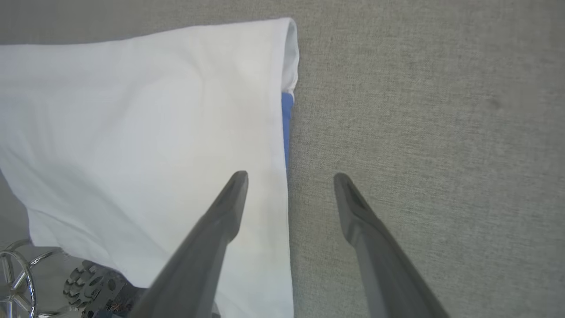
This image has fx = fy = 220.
Estimate the distance between the camera and the spot at column 305, row 133. Answer in m. Round it.
0.15 m.
Estimate the true distance between the spot at column 351, row 85 and the spot at column 305, row 133. Answer in m. Round it.
0.04 m.
What's the distance from my viewpoint to the spot at column 402, row 143 in m? Round it.
0.13 m.
How far away from the viewer does the spot at column 293, row 139 sit in m? Round it.
0.15 m.
Less than 0.08 m between the lens and the spot at column 287, row 274? Return a boolean.
False
